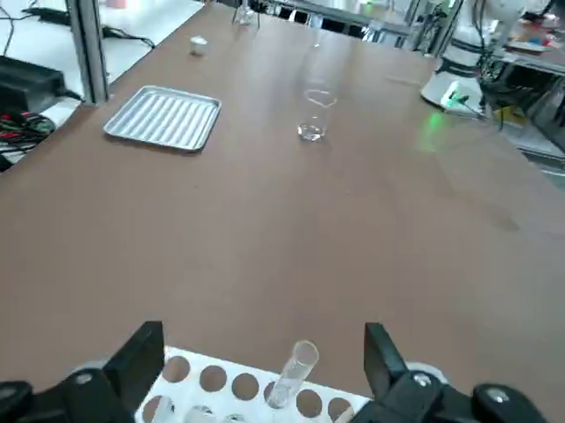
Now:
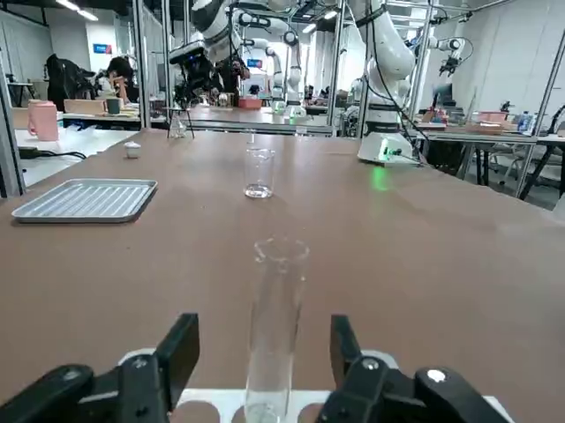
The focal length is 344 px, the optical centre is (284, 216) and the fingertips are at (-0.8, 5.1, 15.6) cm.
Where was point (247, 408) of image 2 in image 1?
[275, 386]
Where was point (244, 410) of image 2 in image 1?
[271, 386]
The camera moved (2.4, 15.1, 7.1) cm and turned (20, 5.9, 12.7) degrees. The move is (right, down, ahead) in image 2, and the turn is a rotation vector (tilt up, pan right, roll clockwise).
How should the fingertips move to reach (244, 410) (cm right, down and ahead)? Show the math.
In image 1: (271, 386)
Lens distortion: small
Without the rotation = (271, 386) rotated by (-20, -5.9, -12.7) degrees = (291, 579)
Parallax in y = 579 − 410 = 169 px
Pixels from centre = 579 − 216 = 363 px
Depth = (focal length × move down − pixels from centre × move ahead) / parallax = (344 × 15.1 − 363 × 7.1) / 169 = (5194.4 − 2577.3) / 169 = 2617.1 / 169 = 15.5 cm
Right of the camera = (x − centre x) × depth / focal length = (244 − 284) × 15.5 / 344 = -1.8 cm
Down from the camera = (y − centre y) × depth / focal length = (410 − 216) × 15.5 / 344 = 8.7 cm
Offset = (right, down, depth) − fingertips = (-1.8, 8.7, 15.5) − (-0.8, 5.1, 15.6) = (-1.0, 3.6, -0.1) cm
If I closed now, would that point be between the fingertips? no
